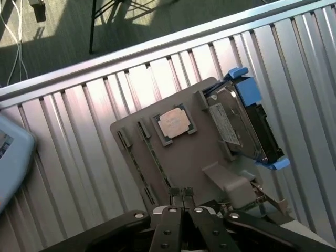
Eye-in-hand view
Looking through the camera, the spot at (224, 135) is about 0.326 m away.
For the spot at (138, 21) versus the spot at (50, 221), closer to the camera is the spot at (50, 221).
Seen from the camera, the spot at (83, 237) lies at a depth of 0.082 m.
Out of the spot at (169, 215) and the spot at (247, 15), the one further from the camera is the spot at (247, 15).
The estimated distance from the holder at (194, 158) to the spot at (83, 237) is 0.295 m.
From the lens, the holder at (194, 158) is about 0.365 m away.
